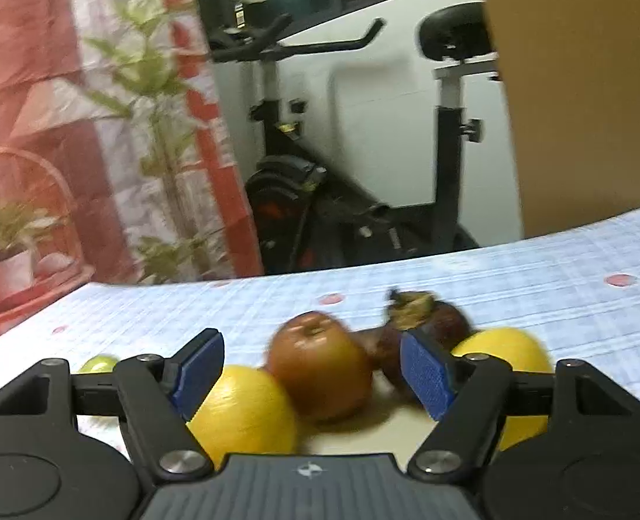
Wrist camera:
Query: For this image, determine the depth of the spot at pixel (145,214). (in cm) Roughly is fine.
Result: 105
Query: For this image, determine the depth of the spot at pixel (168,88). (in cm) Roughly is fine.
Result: 106
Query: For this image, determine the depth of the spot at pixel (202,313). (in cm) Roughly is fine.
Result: 45
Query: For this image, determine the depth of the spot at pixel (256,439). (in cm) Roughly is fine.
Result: 19
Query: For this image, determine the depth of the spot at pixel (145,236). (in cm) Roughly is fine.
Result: 106
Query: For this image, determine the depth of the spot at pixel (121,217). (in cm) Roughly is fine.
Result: 100
